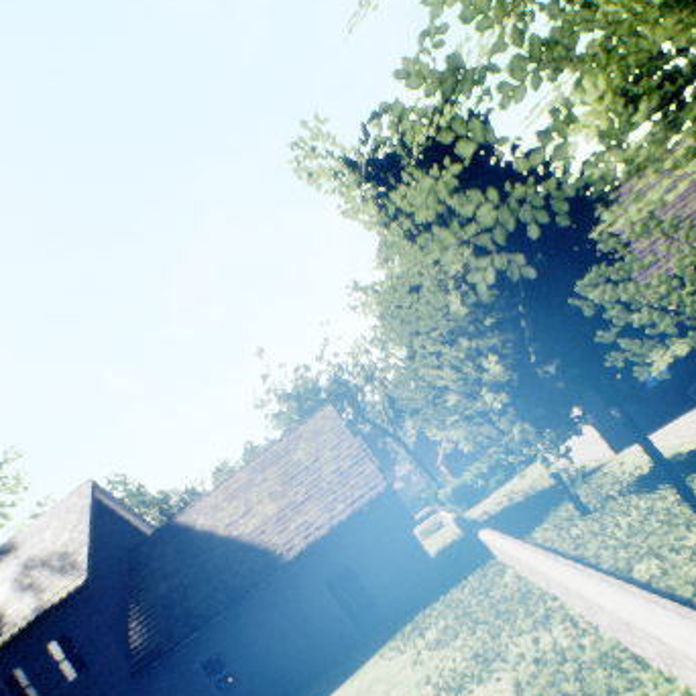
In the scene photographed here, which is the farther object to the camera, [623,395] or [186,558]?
[186,558]

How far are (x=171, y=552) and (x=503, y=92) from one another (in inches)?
965

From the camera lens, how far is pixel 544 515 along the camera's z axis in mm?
18198

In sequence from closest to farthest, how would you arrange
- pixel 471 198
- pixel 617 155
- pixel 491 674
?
1. pixel 617 155
2. pixel 471 198
3. pixel 491 674

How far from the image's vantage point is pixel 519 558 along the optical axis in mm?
11459

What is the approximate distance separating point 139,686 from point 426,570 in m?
10.3

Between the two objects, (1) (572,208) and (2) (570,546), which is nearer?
(1) (572,208)

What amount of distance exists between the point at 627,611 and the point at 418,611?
12.9m

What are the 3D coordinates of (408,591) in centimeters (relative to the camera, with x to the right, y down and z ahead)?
(194, 789, 2006)

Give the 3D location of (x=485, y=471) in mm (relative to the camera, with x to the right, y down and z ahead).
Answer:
(8515, 7810, 39727)

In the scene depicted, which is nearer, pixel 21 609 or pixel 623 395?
pixel 623 395

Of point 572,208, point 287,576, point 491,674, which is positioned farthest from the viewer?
point 287,576

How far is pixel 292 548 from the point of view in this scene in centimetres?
2074

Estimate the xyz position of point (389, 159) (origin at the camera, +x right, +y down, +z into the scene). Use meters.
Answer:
(0.61, -2.68, 10.15)

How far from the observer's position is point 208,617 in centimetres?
2021

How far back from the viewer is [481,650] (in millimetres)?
10520

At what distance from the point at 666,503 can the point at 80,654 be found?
19.2 meters

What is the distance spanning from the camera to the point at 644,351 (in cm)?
392

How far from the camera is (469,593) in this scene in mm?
15505

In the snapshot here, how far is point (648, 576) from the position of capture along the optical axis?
8.74 m

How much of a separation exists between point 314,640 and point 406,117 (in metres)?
20.0

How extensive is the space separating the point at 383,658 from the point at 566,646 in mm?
7884

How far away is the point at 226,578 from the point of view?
21.3 meters
